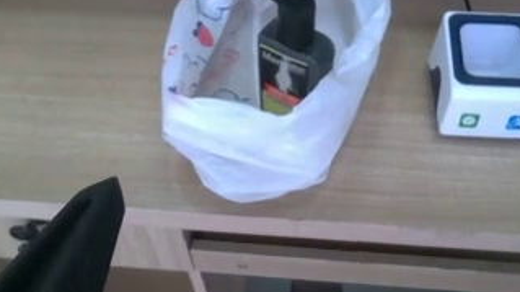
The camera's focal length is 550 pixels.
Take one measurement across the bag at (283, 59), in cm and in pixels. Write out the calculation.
True span ≈ 19.2 cm
Opposite edges: (169, 26), (368, 84)
Span in pixels = sqrt((368 - 169)^2 + (84 - 26)^2) = 207 px
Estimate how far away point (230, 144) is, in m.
0.441
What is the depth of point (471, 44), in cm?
51.5
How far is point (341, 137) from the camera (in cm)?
48.1
